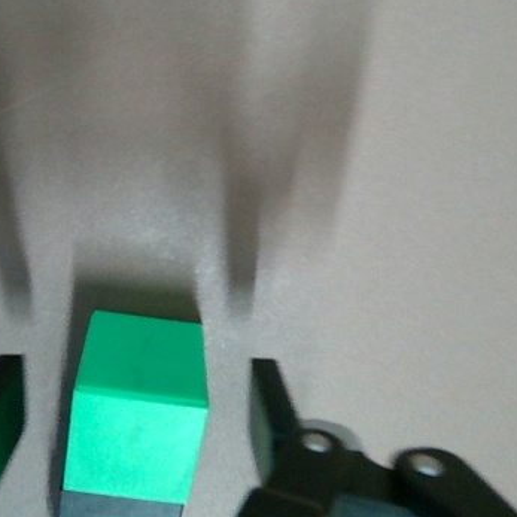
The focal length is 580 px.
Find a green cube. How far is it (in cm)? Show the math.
Position in the image: (140, 400)
Opposite edges: (129, 496), (151, 318)
Size in the image = sqrt((151 - 129)**2 + (496 - 318)**2) = 179 px
True size ~ 4.8 cm
Distance from the camera = focal length * true size / size in the image = 580 * 4.8 / 179 = 15.6 cm
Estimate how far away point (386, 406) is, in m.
0.192
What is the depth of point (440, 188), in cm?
16.1
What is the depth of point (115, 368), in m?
0.153
